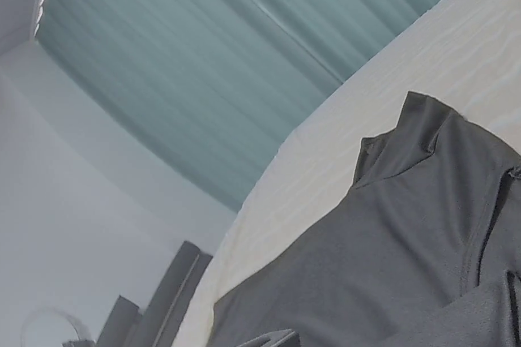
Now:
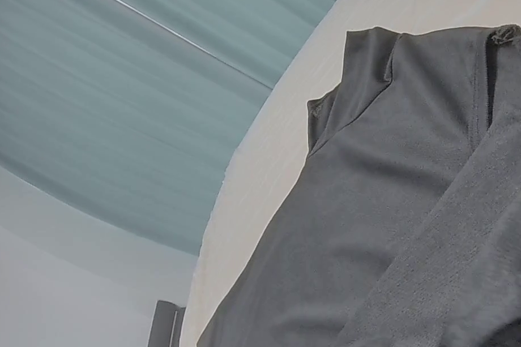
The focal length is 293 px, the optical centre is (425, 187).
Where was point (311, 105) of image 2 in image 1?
[365, 141]
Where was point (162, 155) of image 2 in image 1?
[226, 113]
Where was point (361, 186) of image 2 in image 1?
[381, 244]
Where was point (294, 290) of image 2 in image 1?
[310, 301]
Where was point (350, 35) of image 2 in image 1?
[411, 94]
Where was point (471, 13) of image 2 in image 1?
[512, 119]
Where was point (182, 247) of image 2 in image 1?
[223, 201]
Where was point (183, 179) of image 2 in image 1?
[239, 140]
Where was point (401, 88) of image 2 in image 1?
[436, 168]
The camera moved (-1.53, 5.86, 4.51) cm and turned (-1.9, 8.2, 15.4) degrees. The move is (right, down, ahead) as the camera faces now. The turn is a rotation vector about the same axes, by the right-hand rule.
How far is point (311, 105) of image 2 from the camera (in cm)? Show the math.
Same point in image 1: (365, 141)
Lens distortion: too large to triangulate
Depth ≈ 35.1 cm
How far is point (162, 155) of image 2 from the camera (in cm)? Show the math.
Same point in image 1: (226, 113)
Lens distortion: too large to triangulate
Depth ≈ 148.3 cm
